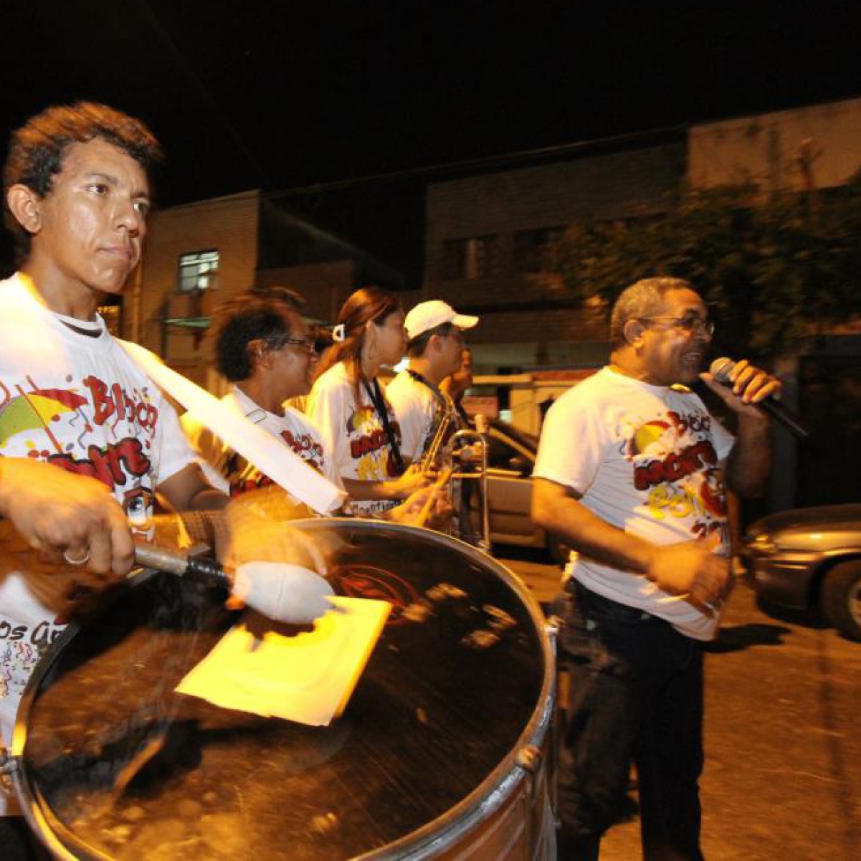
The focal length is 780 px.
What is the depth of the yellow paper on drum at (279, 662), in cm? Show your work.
Edges: (175, 690), (391, 605)
True size ≈ 38.1 cm
Size in pixels = √((391 − 175)² + (690 − 605)²) = 232 px
Depth = focal length × true size ÷ size in pixels = 780 × 38.1 ÷ 232 = 128.1 cm
